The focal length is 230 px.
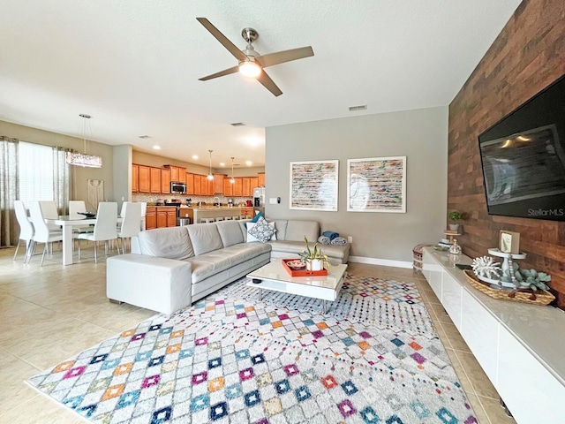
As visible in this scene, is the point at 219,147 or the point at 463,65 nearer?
the point at 463,65

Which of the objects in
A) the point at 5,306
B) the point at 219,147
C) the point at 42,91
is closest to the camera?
the point at 5,306

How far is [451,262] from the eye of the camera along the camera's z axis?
92.9 inches

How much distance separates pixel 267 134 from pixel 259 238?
234cm

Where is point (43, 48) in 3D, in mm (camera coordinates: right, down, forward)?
(-2562, -1757, 2479)

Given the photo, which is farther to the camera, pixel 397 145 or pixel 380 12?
pixel 397 145

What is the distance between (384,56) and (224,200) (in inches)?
370

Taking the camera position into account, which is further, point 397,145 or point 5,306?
point 397,145

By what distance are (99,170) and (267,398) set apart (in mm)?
7721

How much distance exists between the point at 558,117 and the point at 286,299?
2.58 meters

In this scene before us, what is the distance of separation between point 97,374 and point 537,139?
3.12 metres

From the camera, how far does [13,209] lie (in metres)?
5.04

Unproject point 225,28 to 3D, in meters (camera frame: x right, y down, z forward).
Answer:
(-0.54, -1.74, 2.20)

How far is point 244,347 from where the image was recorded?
1799 millimetres

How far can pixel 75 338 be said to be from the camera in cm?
191

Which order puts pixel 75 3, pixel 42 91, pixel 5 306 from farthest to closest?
pixel 42 91 > pixel 5 306 > pixel 75 3

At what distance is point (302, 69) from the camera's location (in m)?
2.80

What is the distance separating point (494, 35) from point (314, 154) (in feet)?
9.50

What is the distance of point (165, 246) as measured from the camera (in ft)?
9.34

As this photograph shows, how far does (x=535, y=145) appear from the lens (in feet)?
4.63

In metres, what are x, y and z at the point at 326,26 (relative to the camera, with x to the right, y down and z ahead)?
(0.40, -1.69, 2.11)

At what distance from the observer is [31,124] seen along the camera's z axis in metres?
5.03

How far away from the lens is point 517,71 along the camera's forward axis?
187cm
